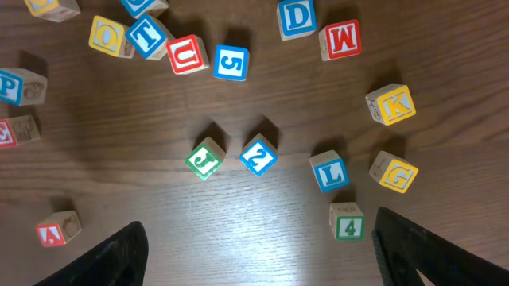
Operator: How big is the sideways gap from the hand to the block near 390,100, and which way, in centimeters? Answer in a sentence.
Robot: Measured sideways from the fingers, the position of the block near 390,100 is 13.0 centimeters to the right.
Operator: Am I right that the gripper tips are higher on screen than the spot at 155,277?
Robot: Yes.
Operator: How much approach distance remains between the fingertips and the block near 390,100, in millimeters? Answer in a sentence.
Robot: The remaining forward travel before the fingers are even with the block near 390,100 is 167 millimeters.
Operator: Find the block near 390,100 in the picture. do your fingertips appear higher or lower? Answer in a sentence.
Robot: In the picture, the fingertips appear lower than the block near 390,100.
